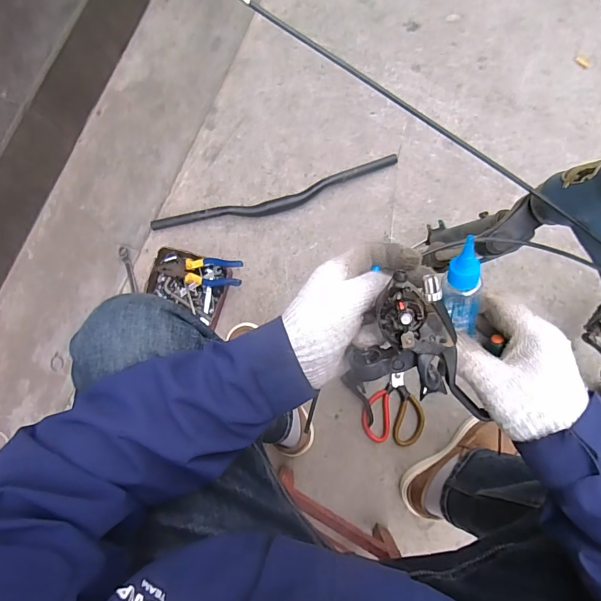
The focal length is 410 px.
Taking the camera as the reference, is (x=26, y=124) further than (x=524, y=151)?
No

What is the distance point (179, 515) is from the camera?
0.39 meters

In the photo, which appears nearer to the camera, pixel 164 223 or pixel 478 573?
pixel 478 573

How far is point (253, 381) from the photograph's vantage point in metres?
0.32

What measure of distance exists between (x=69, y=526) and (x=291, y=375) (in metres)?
0.18

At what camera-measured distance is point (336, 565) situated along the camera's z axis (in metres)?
0.27

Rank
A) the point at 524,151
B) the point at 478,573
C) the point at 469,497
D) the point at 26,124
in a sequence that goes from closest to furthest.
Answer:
1. the point at 478,573
2. the point at 469,497
3. the point at 26,124
4. the point at 524,151

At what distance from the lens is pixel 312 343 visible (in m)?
0.31

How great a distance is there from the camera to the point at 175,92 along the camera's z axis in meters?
0.96

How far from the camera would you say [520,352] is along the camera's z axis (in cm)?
31.8

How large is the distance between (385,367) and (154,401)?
18.2 cm

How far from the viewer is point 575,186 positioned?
39.8 centimetres

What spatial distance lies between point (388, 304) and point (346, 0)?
37.59 inches

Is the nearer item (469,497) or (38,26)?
(469,497)

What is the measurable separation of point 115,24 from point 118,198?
38.1 centimetres

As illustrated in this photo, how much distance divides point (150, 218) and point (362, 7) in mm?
688

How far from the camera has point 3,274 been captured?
3.001 feet

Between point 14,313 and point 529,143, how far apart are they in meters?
1.22

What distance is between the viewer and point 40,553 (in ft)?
0.83

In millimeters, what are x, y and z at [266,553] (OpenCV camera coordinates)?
(-23, 168, 269)

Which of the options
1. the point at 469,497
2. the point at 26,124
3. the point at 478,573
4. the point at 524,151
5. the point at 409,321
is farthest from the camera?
the point at 524,151

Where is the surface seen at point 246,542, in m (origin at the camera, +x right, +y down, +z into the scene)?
(-0.037, 0.168, 0.283)

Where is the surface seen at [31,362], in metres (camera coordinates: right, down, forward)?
(-0.582, 0.133, 0.880)
